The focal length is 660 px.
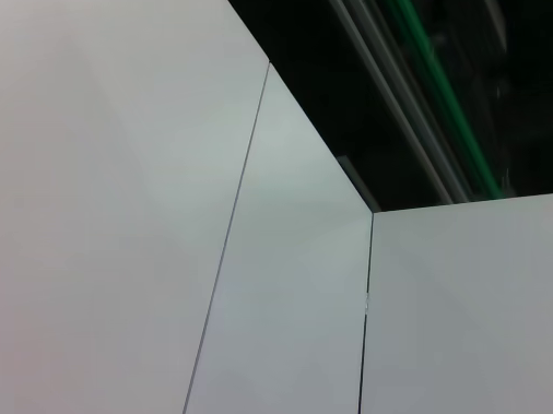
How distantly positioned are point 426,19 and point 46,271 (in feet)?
6.518

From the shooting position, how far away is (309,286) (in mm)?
919

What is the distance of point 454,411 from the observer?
0.925 m

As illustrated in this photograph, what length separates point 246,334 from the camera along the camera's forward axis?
2.490ft

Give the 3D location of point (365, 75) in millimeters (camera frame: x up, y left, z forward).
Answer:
(439, -297, 2216)

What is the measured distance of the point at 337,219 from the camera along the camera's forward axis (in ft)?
3.469

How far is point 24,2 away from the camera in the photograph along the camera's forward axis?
0.531 metres

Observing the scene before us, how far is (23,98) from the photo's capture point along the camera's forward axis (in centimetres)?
51.7

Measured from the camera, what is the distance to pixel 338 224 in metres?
1.053

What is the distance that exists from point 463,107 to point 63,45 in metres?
2.202

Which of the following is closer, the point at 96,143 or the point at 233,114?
the point at 96,143

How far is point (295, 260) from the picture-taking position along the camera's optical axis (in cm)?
89.6

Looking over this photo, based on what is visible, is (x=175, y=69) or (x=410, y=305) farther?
(x=410, y=305)

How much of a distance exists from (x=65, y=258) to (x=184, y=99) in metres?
0.244

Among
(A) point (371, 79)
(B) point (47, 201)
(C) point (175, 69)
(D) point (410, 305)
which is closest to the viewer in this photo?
(B) point (47, 201)

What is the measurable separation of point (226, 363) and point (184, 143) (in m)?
0.239

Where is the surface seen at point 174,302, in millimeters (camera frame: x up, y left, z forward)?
(-92, 99, 651)

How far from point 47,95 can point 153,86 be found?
5.62 inches

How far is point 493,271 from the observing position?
3.422ft

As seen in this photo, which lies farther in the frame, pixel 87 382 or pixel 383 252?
pixel 383 252

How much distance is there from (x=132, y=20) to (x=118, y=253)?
232 millimetres

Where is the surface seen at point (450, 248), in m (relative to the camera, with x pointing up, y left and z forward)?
(-0.069, -0.289, 1.104)

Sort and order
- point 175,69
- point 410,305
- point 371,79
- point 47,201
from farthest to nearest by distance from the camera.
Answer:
1. point 371,79
2. point 410,305
3. point 175,69
4. point 47,201
